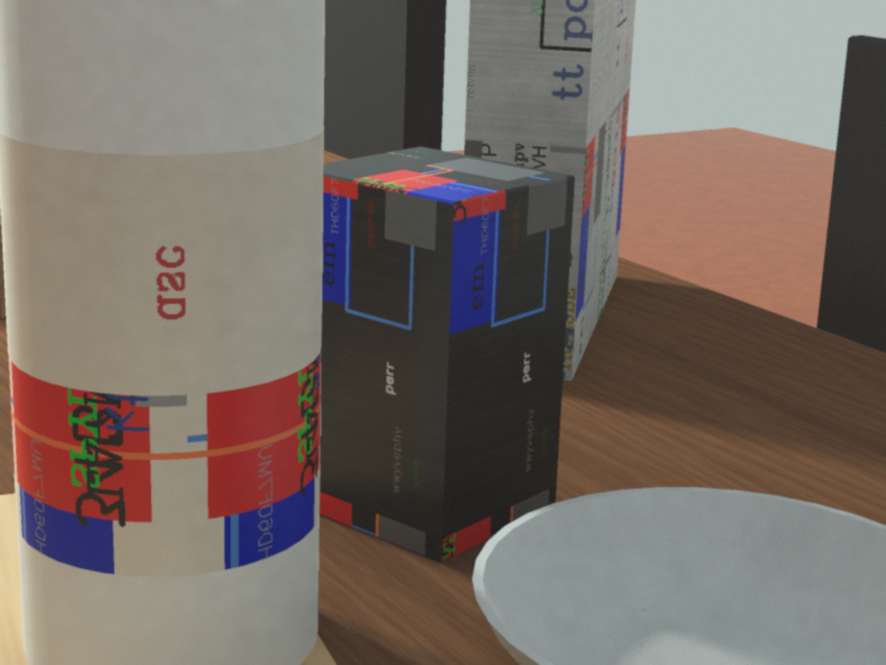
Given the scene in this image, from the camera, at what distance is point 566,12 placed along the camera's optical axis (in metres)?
0.669

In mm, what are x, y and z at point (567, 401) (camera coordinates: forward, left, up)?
(692, -55, -31)

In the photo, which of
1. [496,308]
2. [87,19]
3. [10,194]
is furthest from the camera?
[496,308]

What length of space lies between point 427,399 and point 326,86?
95.8 centimetres

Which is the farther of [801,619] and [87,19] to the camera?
[801,619]

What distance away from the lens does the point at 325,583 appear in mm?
512

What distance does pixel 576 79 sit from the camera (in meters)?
0.676

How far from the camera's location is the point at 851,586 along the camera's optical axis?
487mm

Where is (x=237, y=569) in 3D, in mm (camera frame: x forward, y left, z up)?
(427, 56, -65)

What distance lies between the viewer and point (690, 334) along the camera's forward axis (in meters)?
0.795

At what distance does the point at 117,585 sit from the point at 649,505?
18.0cm

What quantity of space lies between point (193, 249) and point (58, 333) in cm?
4.4

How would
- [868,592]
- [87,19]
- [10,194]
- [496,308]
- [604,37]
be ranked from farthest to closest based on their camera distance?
[604,37], [496,308], [868,592], [10,194], [87,19]

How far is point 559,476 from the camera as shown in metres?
0.607

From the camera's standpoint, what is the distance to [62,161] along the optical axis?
1.279 feet

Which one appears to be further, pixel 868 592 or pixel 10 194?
pixel 868 592

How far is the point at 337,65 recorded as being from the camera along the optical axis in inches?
55.63

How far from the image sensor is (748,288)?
161.77 inches

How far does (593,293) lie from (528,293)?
25.0 cm

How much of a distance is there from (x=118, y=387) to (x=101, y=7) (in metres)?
0.097

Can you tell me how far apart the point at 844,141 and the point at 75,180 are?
208.9 centimetres

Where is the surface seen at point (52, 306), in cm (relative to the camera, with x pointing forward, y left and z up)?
(40.4, 10.2, 0.7)

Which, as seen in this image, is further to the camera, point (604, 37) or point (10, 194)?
point (604, 37)
